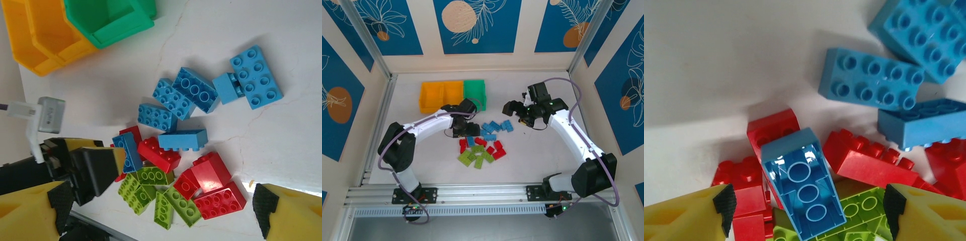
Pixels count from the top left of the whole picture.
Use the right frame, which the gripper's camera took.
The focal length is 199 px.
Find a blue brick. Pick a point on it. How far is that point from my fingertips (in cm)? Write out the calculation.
Where the fingertips would meet: pixel (808, 193), depth ≈ 9.4 cm
Blue brick: pixel (805, 193), depth ≈ 11.7 cm
Forward = object depth - fingertip depth = 11.7 - 9.4 = 2.3 cm
Right of the fingertips ≈ -0.2 cm
Down from the fingertips ≈ 0.9 cm
Straight-line distance = sqrt(forward^2 + right^2 + down^2) = sqrt(2.3^2 + (-0.2)^2 + 0.9^2) = 2.5 cm
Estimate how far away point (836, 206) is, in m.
0.124
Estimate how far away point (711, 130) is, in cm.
13.0
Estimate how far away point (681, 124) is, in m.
0.125
